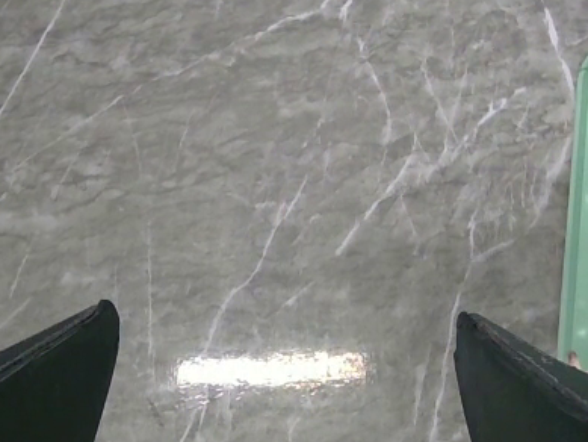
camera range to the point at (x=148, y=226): 395mm
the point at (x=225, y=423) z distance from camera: 345mm
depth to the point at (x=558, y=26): 407mm
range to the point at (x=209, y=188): 399mm
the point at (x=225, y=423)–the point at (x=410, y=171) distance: 194mm
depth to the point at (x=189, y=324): 369mm
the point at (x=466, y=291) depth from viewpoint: 353mm
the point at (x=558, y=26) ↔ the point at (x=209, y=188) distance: 263mm
